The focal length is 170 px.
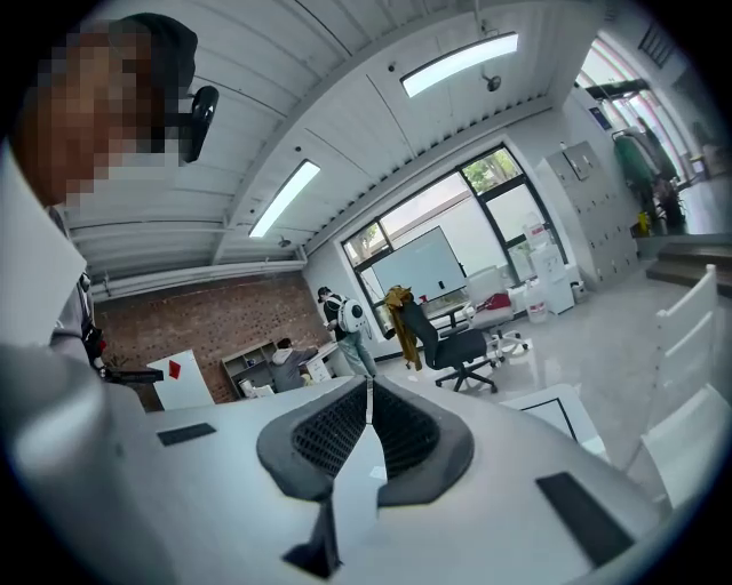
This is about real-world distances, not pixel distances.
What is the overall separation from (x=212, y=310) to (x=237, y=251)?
103.2cm

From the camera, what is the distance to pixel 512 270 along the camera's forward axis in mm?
2161

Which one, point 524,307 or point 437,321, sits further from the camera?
point 437,321

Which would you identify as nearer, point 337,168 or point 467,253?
point 337,168

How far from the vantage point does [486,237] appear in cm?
231.7

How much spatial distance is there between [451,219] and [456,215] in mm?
119

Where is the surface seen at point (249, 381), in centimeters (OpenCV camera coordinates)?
(-168.8, 127.8, 203.8)

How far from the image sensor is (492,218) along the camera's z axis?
2.19 m

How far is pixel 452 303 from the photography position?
2800 mm

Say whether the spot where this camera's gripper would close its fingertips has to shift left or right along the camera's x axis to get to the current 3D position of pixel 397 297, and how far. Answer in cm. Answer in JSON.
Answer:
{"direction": "right", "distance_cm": 26.7}

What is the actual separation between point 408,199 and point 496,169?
5.129 ft

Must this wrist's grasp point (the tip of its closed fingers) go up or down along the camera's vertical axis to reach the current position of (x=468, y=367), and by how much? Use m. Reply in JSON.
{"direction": "down", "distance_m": 0.712}

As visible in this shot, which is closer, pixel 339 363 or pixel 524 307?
pixel 524 307

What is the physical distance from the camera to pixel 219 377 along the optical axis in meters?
1.77

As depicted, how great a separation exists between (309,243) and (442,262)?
8.655ft

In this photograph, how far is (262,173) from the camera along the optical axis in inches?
49.35

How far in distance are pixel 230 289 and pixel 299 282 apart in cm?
147.3

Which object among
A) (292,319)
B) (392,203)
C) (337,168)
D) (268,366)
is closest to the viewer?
(337,168)

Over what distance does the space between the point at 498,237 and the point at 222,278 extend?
14.113 ft

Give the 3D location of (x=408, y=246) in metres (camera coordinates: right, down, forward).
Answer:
(0.574, -0.640, 2.336)

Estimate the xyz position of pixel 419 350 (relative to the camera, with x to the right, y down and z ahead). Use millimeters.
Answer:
(892, 1012, 2853)

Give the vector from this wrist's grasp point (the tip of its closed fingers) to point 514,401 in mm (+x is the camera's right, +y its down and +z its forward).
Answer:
(414, 252, 239)

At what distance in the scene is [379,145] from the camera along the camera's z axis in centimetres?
175.2

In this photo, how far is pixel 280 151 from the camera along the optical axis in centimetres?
114.4

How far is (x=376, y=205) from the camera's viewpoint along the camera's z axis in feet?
9.08

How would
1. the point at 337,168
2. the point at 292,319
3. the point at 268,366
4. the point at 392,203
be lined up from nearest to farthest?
the point at 337,168
the point at 268,366
the point at 392,203
the point at 292,319

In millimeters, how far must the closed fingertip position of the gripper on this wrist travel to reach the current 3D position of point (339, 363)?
3542
